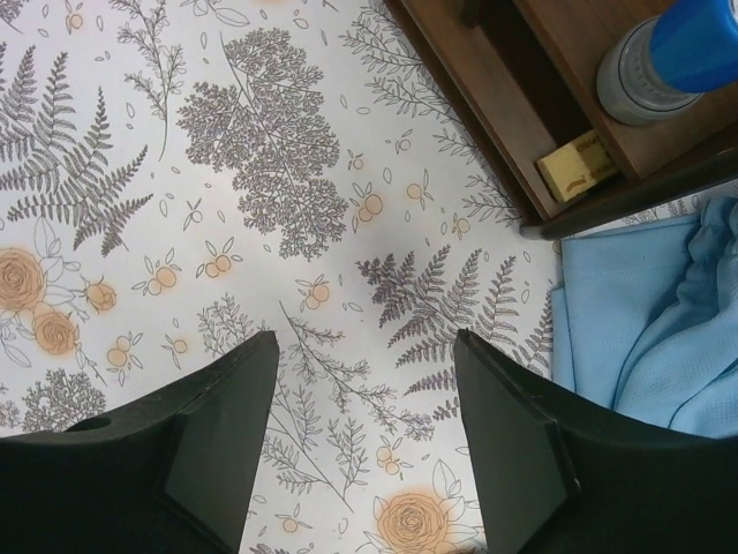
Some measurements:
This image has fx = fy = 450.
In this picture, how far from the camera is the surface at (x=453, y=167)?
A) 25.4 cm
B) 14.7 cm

A

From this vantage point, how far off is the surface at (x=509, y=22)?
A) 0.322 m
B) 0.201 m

B

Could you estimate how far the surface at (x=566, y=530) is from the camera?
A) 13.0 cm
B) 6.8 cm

B

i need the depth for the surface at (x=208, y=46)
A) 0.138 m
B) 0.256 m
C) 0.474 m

B

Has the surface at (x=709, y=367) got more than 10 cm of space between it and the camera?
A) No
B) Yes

B

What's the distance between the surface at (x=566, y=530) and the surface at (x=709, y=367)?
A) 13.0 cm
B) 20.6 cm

B

